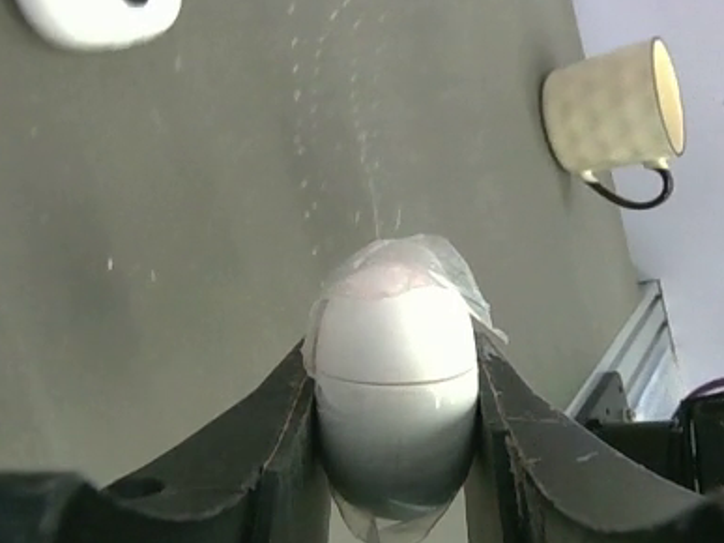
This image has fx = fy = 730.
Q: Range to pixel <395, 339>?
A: The camera is 99 millimeters from pixel <395, 339>.
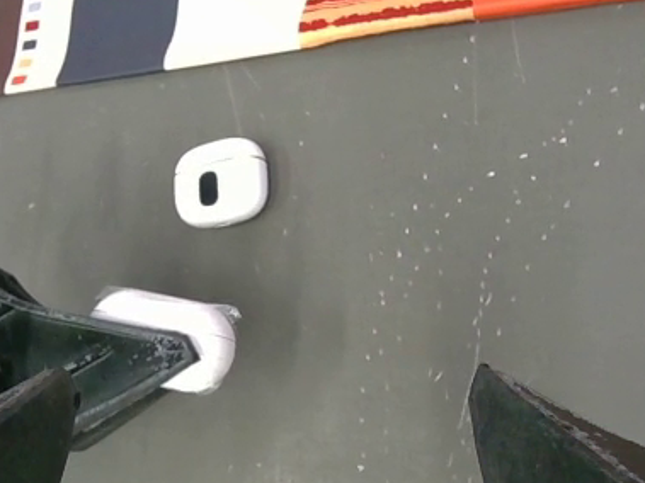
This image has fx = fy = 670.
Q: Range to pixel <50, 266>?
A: The camera is 420 millimeters from pixel <50, 266>.
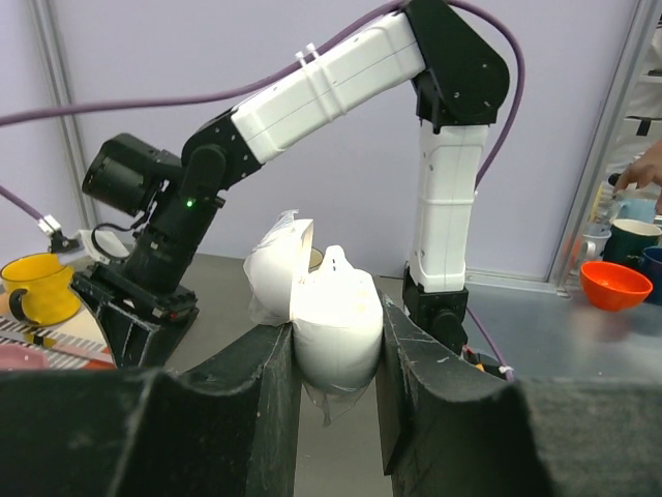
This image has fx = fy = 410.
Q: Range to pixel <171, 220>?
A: The camera is 387 millimeters from pixel <171, 220>.
